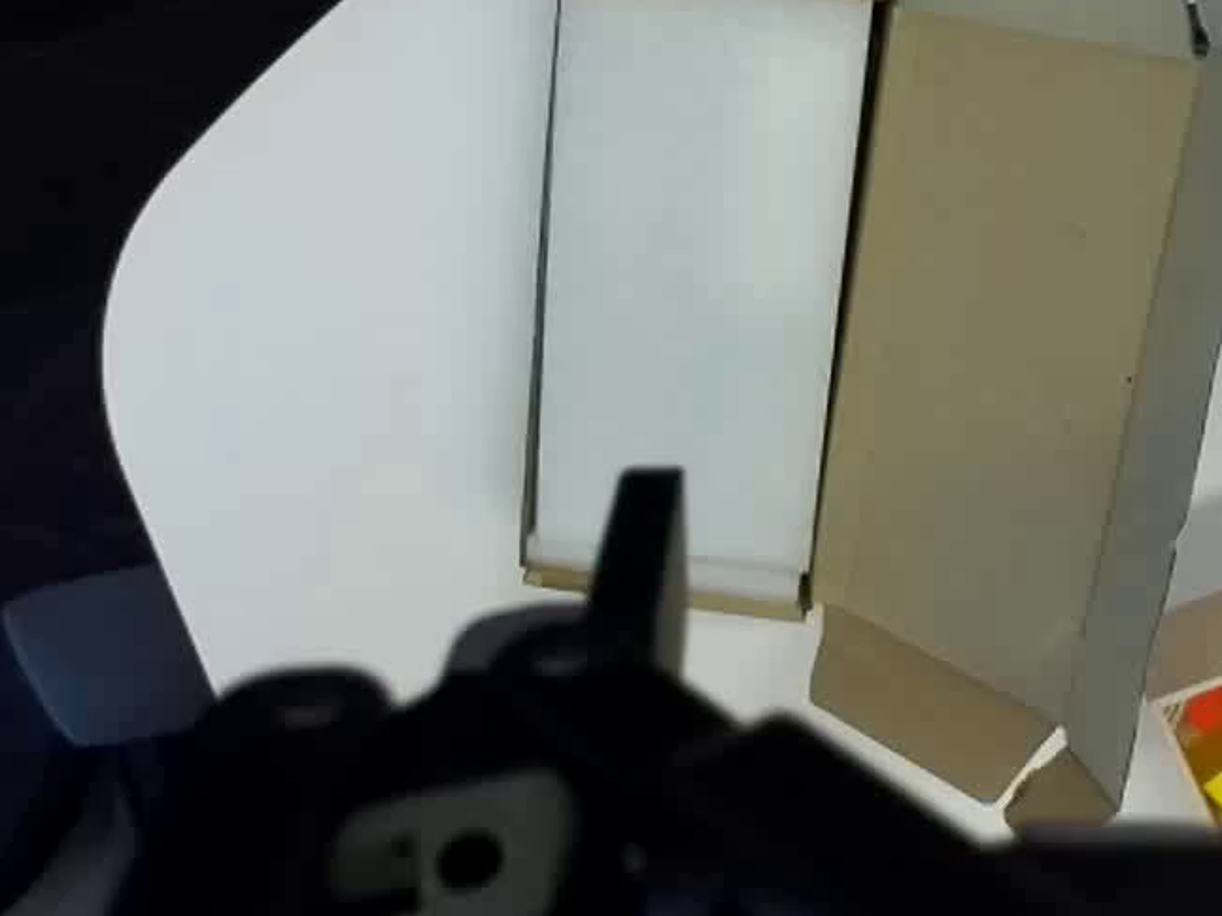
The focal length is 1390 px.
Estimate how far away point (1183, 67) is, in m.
0.43
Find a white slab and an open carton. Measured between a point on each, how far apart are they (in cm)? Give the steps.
White slab: pixel (709, 263), depth ≈ 54.1 cm
Open carton: pixel (1001, 323), depth ≈ 48.7 cm
Difference across the image ≈ 10.9 cm
Depth difference = 54.1 - 48.7 = 5.4 cm
Total distance = √(difference across the image² + depth difference²) = √(10.9² + 5.4²) = 12.2 cm
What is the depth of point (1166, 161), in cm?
43.6
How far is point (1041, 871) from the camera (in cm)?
8.6
